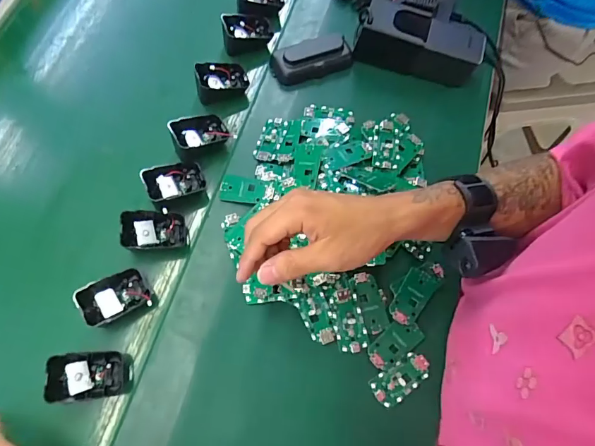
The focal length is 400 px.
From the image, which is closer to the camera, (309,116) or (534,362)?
(534,362)

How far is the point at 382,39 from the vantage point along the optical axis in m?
0.535

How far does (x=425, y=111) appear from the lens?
22.21 inches

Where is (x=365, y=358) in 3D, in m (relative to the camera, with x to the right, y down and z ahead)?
(0.068, 0.140, 0.419)

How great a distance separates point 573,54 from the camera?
2.672 ft

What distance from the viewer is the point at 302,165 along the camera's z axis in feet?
1.555

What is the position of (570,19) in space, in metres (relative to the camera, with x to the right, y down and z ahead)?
(0.473, -0.356, 0.757)

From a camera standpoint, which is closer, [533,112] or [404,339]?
[404,339]

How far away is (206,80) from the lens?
0.510m

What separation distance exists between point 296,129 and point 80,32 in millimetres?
357

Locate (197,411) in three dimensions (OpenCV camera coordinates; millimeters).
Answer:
(-100, 186, 384)

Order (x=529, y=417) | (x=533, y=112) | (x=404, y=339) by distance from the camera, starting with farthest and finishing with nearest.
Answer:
(x=533, y=112) → (x=404, y=339) → (x=529, y=417)

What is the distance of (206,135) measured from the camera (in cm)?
49.3

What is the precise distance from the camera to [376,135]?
499 mm

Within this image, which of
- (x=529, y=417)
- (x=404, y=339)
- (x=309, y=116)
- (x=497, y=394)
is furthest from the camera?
(x=309, y=116)

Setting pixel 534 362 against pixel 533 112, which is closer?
pixel 534 362

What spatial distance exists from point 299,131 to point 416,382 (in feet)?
1.030

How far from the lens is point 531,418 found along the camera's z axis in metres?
0.265

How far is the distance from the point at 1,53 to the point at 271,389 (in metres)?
0.663

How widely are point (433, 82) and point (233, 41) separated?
0.924ft

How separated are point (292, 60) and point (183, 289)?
0.323 meters

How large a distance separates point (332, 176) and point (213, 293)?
0.190 meters

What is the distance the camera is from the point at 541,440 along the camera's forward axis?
254mm
